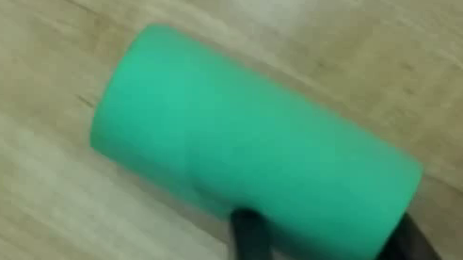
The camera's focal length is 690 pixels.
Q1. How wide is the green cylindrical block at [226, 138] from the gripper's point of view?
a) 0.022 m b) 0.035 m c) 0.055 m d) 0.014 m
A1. b

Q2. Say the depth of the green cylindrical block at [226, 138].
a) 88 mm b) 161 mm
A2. b

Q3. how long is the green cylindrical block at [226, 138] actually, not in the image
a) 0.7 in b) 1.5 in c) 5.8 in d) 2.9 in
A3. d

